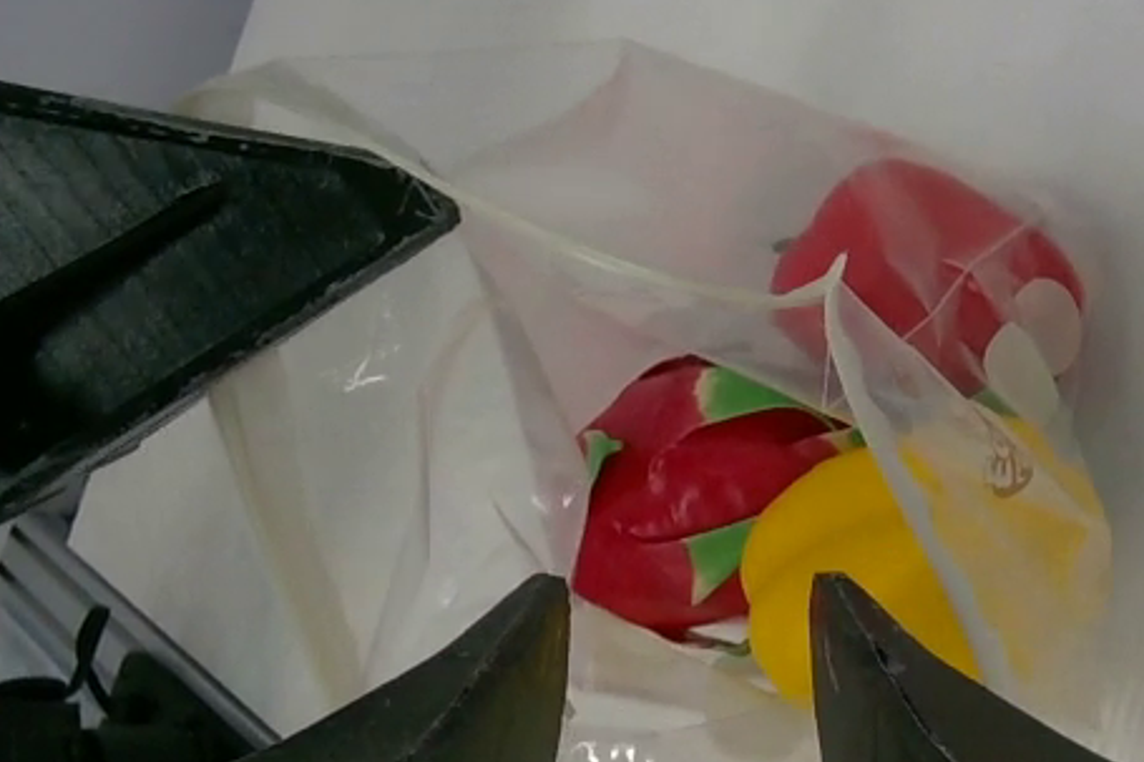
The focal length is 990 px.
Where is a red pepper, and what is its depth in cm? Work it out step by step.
Pixel: (697, 446)
Edges: (613, 611), (747, 377)
Apparent size = sqrt((747 - 613)^2 + (611 - 377)^2) = 270 px
Physical size ≈ 8.2 cm
Depth = focal length * physical size / apparent size = 990 * 8.2 / 270 = 30.1 cm
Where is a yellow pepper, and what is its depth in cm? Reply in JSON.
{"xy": [1022, 524], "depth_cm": 24.1}
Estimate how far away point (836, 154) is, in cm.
39.0
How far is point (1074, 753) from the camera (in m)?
0.084
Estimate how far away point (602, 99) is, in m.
0.463
